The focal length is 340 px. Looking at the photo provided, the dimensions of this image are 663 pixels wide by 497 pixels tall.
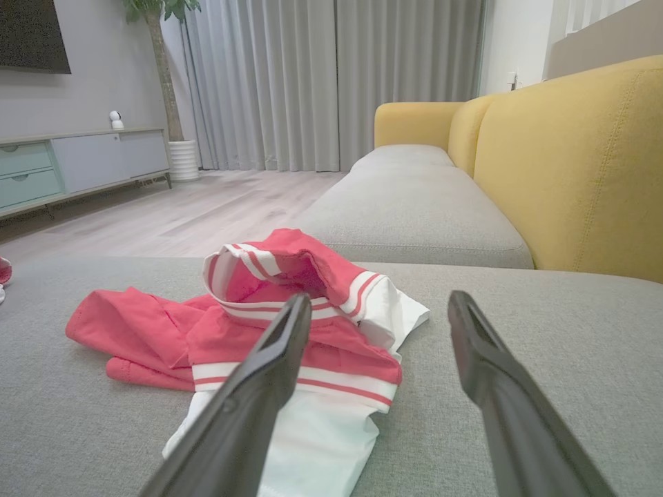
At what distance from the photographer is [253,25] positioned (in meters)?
3.657

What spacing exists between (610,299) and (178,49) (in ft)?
14.328

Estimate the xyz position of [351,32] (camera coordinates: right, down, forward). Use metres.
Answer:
(0.211, -2.138, 3.515)

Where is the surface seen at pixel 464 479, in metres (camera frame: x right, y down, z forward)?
(0.079, 0.140, 0.186)

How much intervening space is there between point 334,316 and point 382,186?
0.910 m

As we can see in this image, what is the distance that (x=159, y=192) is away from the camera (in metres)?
3.131

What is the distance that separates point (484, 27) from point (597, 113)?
339.1 centimetres

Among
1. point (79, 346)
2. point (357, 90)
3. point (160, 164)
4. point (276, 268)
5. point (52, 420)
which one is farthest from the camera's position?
point (357, 90)

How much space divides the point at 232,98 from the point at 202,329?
4.163 meters

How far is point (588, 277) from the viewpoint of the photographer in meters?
0.445

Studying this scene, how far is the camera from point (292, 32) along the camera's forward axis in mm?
3620

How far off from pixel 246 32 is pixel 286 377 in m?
4.304

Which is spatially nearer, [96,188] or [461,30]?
[96,188]

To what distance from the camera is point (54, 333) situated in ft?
1.189

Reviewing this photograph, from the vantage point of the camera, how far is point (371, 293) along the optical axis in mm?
289

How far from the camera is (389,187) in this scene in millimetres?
1084

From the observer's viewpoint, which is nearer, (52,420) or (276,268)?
(276,268)

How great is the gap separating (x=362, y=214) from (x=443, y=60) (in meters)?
3.329

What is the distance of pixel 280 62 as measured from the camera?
3.725 m

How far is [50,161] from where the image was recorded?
7.193 feet

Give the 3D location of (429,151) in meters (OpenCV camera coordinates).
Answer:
(0.677, -0.667, 2.335)

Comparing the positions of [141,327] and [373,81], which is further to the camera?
[373,81]

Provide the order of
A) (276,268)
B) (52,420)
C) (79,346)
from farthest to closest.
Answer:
(79,346)
(52,420)
(276,268)
